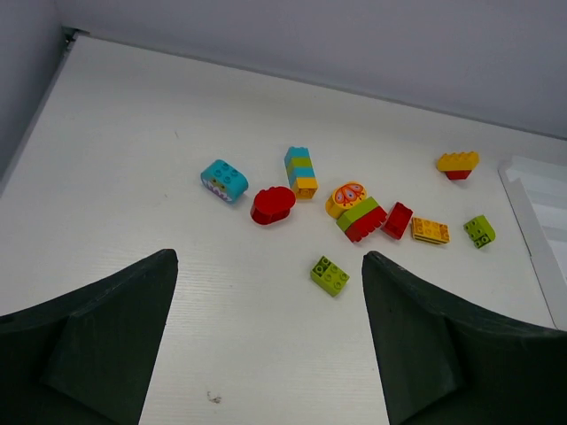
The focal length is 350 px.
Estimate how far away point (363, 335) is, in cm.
45.3
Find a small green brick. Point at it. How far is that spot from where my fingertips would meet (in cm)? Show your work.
Where the fingertips would meet: at (266, 257), depth ≈ 14.9 cm
Small green brick: at (328, 274), depth ≈ 46.0 cm
Ahead = object depth − fingertip depth = 46.0 − 14.9 = 31.1 cm
Right of the fingertips ≈ 7.0 cm
Down from the fingertips ≈ 5.9 cm
Straight-line distance = √(ahead² + right² + down²) = √(31.1² + 7.0² + 5.9²) = 32.4 cm
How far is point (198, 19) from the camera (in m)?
0.601
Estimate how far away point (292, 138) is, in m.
0.597
